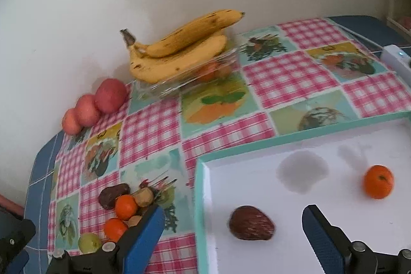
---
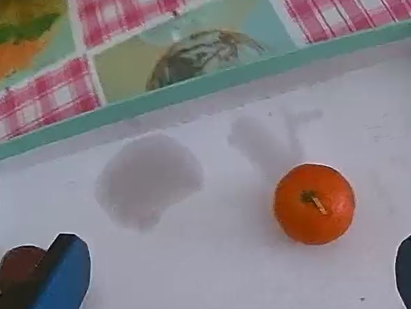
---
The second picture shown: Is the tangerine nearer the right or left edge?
right
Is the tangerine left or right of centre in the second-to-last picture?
right
